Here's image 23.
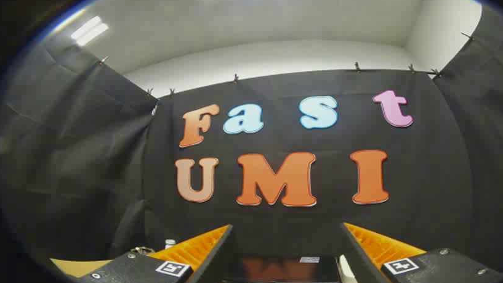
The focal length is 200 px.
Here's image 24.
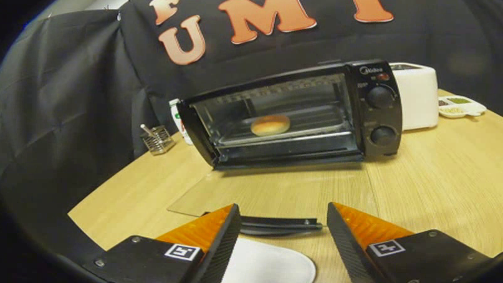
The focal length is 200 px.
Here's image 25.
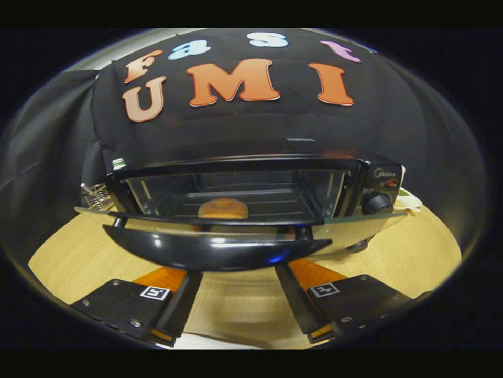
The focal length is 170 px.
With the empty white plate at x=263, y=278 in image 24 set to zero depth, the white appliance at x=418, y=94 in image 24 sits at 4.0 in.
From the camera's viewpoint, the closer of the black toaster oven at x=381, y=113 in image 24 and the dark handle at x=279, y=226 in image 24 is the dark handle.
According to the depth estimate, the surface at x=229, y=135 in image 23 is 50.9 in from the camera.
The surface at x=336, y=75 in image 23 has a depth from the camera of 49.6 in.
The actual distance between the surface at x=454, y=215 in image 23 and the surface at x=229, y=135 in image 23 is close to 59.9 in.
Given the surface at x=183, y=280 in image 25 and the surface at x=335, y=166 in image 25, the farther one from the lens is the surface at x=335, y=166 in image 25.
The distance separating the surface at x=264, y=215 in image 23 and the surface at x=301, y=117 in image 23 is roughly 27.0 in.
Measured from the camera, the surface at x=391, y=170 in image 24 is 9.2 in away.
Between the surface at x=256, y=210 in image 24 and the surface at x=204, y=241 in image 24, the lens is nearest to the surface at x=204, y=241 in image 24.
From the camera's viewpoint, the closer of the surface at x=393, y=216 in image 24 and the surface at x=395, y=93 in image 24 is the surface at x=393, y=216 in image 24.
